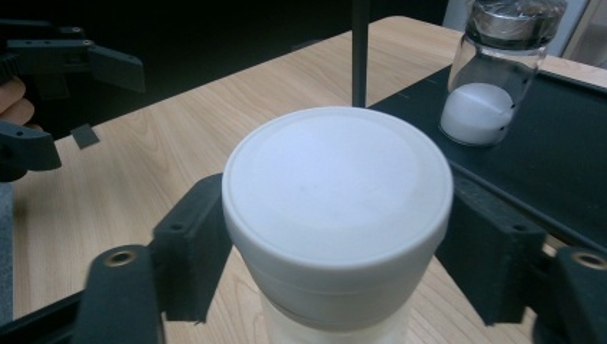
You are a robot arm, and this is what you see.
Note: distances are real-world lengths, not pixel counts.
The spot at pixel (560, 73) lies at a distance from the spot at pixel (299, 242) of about 45.6 cm.
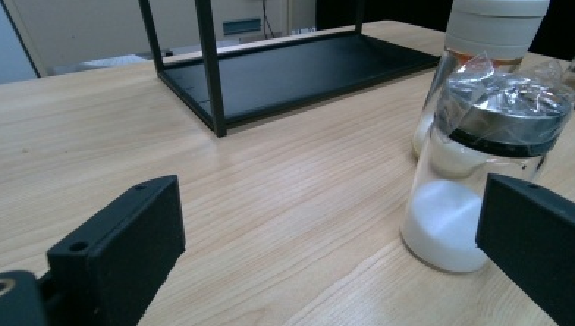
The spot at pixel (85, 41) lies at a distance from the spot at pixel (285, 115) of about 135.6 cm.
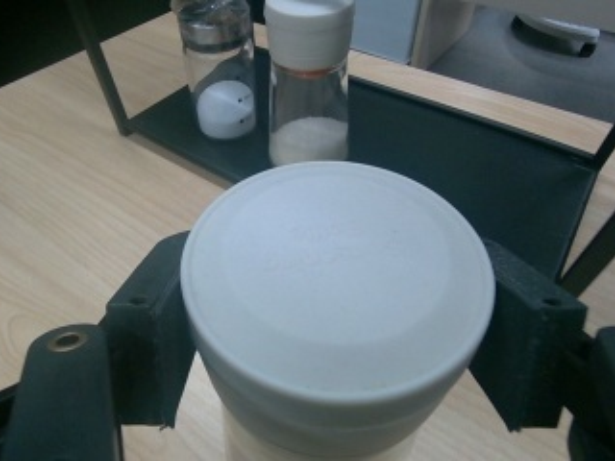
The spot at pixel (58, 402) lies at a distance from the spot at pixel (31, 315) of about 30.8 cm.
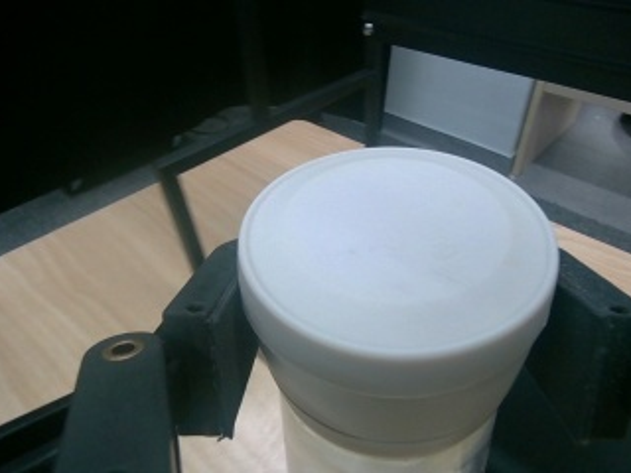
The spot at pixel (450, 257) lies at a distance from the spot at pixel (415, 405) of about 2.4 cm.
